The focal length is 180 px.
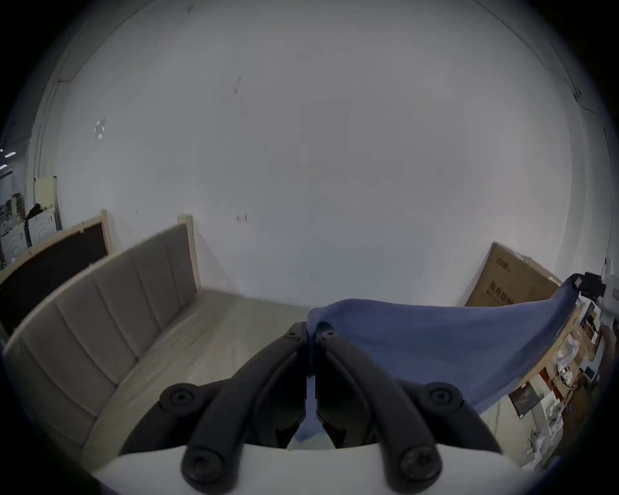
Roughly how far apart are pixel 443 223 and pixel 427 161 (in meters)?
0.269

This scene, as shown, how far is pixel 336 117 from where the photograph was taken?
0.540 meters

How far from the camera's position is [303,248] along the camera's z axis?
74.1cm

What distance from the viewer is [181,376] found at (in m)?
0.389

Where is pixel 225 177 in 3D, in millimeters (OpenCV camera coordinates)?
(-338, -285, 651)

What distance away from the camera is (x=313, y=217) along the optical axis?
690 mm

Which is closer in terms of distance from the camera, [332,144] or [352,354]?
[352,354]

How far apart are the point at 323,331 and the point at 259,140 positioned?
2.282 feet

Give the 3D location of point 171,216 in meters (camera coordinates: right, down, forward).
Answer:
(-0.679, -0.159, 0.728)

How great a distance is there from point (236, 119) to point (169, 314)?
0.824 m

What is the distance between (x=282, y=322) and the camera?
724mm

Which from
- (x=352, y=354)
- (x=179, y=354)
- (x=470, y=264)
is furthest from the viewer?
(x=470, y=264)

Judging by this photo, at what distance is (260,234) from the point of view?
732mm

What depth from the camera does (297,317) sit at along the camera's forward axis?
0.764 metres

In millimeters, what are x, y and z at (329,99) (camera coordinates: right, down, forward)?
(72, -535, 515)

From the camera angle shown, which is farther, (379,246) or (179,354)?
(379,246)

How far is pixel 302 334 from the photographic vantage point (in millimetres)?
94

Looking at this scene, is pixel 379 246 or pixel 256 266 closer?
pixel 379 246

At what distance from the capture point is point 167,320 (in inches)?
22.23

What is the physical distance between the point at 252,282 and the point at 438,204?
88.9 centimetres

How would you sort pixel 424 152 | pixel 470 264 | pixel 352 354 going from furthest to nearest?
1. pixel 470 264
2. pixel 424 152
3. pixel 352 354

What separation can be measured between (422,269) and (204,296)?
104.2 cm

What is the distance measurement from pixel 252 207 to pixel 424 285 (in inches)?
33.75
